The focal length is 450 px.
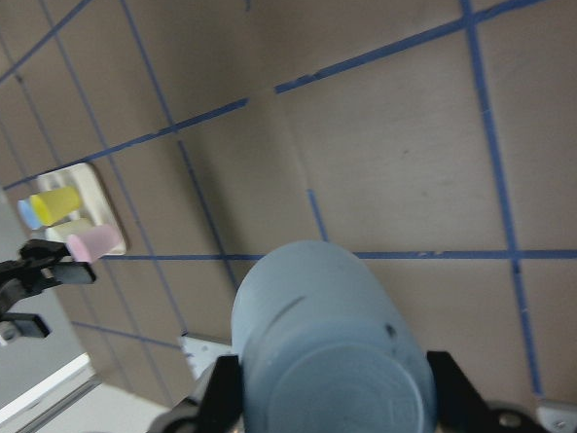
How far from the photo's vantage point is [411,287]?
579 millimetres

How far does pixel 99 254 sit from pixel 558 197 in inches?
34.86

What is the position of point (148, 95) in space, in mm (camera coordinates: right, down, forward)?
(-233, -201, 752)

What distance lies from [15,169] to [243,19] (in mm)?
1009

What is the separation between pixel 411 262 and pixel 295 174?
194 mm

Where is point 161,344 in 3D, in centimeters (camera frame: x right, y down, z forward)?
(-32.6, 32.9, 116.8)

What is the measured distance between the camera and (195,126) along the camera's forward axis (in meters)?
0.711

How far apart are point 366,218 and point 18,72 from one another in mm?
890

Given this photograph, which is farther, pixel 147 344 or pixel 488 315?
pixel 147 344

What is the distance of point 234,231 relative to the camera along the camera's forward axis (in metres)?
0.764

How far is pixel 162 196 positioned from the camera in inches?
33.73

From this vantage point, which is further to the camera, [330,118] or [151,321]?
[151,321]

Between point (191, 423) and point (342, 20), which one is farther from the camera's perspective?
point (342, 20)

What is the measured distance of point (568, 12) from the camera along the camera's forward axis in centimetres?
35.6

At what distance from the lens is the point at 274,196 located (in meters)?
0.665

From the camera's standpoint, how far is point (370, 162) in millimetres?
538

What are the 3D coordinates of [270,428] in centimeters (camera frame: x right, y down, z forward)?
(-0.5, 6.2, 13.2)

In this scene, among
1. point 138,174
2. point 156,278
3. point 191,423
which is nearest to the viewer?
point 191,423

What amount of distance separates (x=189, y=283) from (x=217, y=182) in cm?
29.4

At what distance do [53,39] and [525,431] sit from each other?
3.254 ft

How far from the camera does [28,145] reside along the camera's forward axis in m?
1.143

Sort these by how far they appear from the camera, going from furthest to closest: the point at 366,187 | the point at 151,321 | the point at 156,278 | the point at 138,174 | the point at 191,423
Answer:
the point at 151,321 > the point at 156,278 > the point at 138,174 > the point at 366,187 > the point at 191,423

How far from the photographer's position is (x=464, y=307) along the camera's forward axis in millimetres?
541
